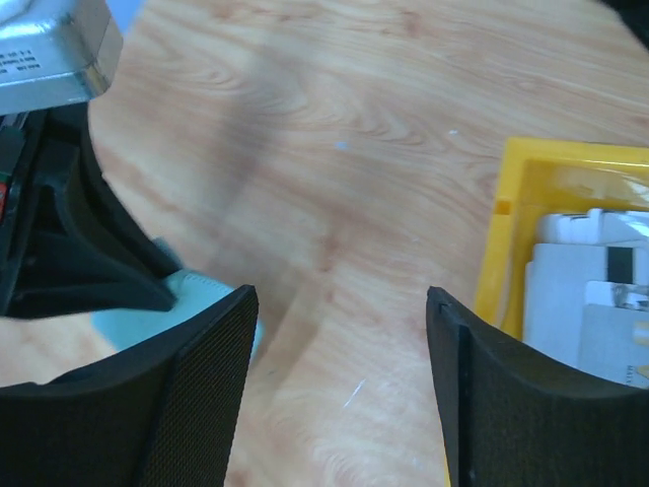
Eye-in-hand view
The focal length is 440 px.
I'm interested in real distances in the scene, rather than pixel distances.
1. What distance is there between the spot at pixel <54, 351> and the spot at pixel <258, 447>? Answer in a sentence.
The spot at pixel <258, 447> lies at a distance from the spot at pixel <54, 351> of about 8.6 inches.
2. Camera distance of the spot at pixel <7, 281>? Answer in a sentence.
The range from the camera to the spot at pixel <7, 281> is 7.5 inches.
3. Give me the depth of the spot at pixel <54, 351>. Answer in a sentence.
From the look of it, the spot at pixel <54, 351> is 15.6 inches from the camera.
